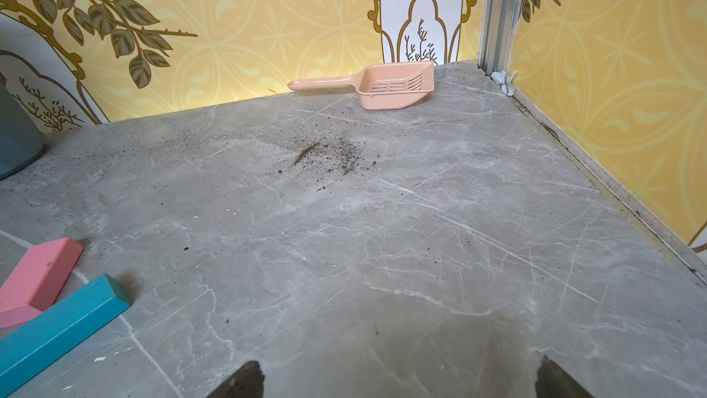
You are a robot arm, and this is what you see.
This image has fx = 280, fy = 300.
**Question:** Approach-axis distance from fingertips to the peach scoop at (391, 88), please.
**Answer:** About 339 mm.

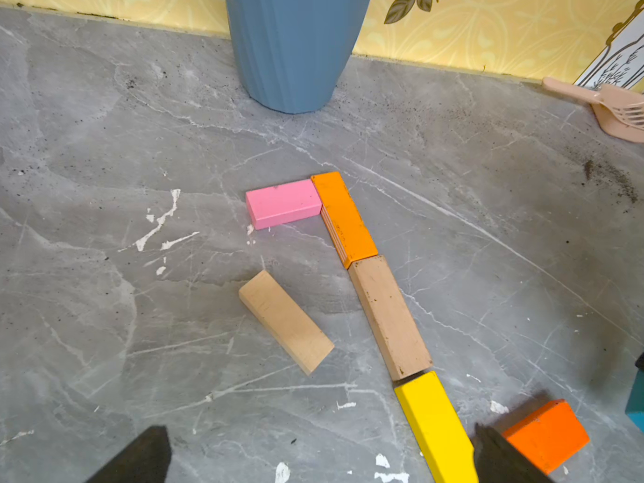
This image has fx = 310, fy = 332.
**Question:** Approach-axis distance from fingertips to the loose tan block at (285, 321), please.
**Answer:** About 119 mm.

